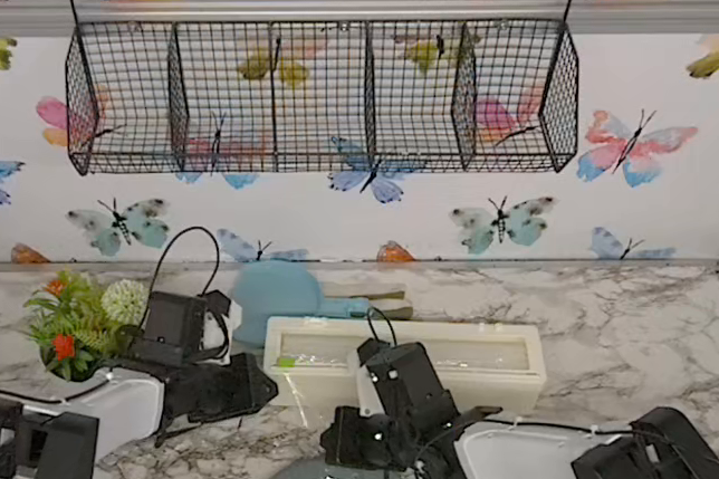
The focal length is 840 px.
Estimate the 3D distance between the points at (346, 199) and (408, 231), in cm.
11.4
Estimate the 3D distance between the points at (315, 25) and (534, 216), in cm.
45.0
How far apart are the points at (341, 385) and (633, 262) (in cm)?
53.6
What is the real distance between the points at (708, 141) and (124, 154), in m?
0.75
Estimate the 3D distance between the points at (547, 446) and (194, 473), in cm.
48.8
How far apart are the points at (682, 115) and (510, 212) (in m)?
0.26
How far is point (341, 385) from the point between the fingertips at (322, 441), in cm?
7.3
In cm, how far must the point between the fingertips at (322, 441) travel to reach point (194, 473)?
15.9
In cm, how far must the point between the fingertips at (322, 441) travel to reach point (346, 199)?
35.8
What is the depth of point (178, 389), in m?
0.81
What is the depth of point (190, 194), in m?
1.18
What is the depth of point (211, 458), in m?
1.03
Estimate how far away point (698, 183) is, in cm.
116.2
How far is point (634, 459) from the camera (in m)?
0.62
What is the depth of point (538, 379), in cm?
100.6
